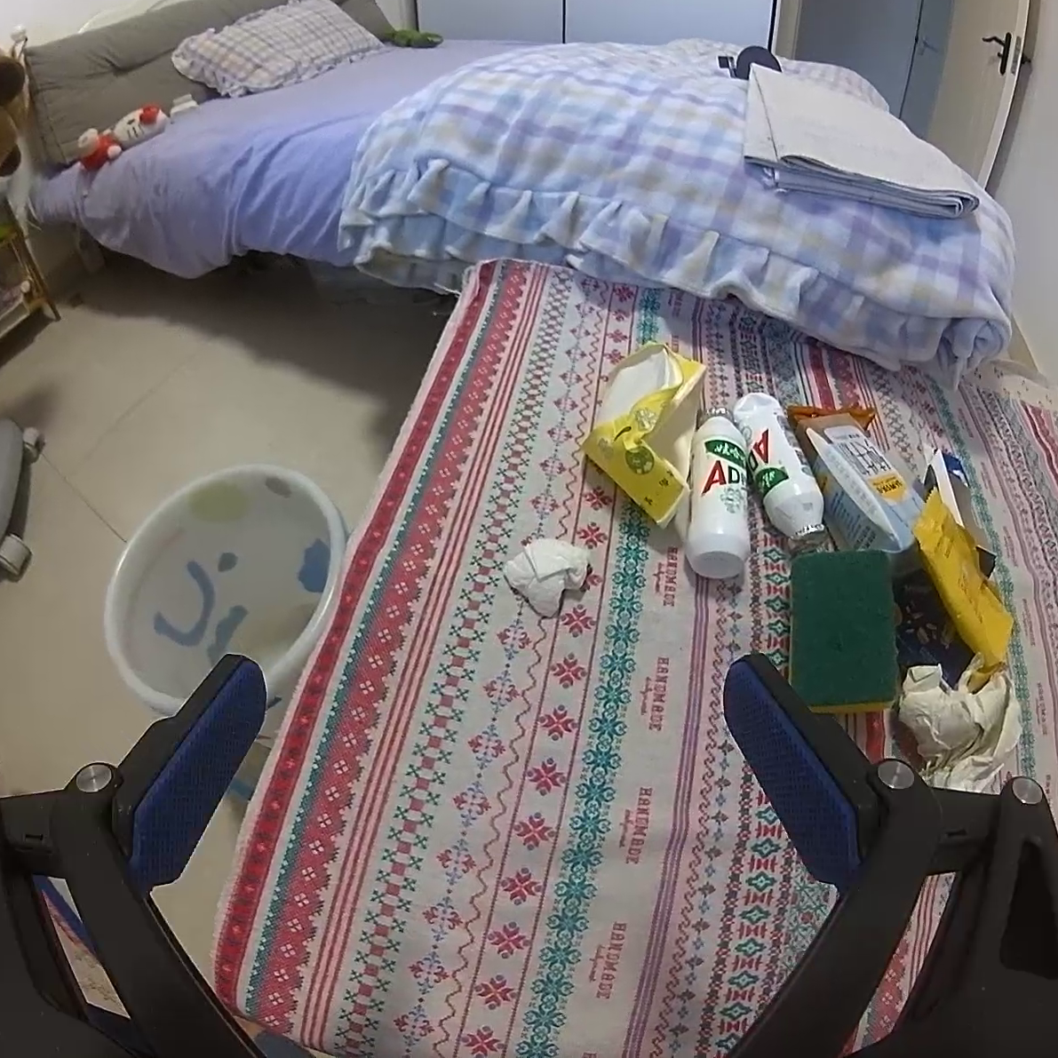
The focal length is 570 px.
Q: Does a 0.069 m opening suffice to grasp the small crumpled tissue at column 547, row 573 across its width?
a) Yes
b) No
A: a
Q: Estimate the distance that separates the bed at column 605, row 162 and the white bin at column 222, row 560.
a) 0.145 m
b) 0.323 m
c) 0.482 m
d) 0.217 m
A: c
Q: I'm wondering how far the patterned tablecloth at column 480, row 801 is from the yellow torn box at column 640, row 428.
a) 0.401 m
b) 0.728 m
c) 0.221 m
A: c
